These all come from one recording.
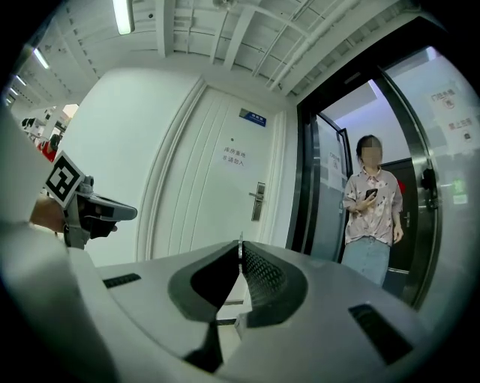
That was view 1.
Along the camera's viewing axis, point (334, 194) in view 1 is 104 centimetres out.
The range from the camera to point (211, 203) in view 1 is 83 centimetres.
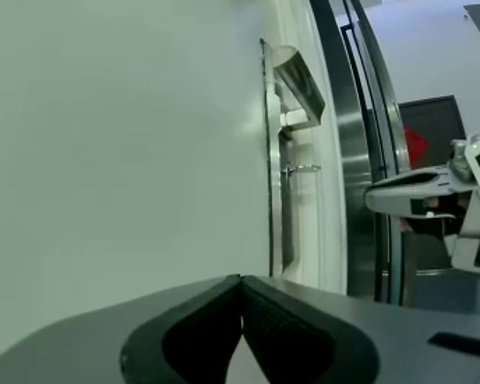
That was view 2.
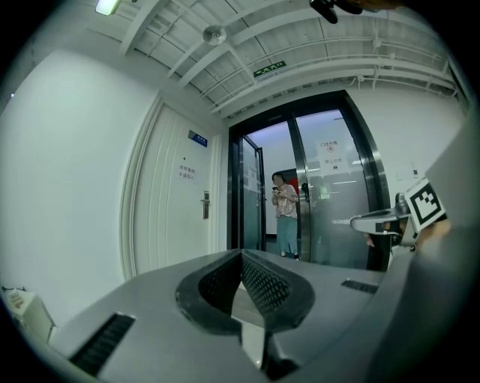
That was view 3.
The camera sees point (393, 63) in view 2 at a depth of 247 centimetres.
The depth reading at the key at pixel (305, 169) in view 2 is 28 centimetres.
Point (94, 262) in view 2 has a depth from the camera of 9 centimetres.
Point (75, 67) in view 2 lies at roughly 8 centimetres from the camera.
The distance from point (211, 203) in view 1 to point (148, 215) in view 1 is 46 centimetres.
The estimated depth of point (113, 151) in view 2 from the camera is 10 centimetres.
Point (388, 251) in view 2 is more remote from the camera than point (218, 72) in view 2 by 33 centimetres.
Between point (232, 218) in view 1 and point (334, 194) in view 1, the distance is 112 centimetres.
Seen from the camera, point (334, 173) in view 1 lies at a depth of 107 centimetres.
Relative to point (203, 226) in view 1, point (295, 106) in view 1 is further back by 47 centimetres.
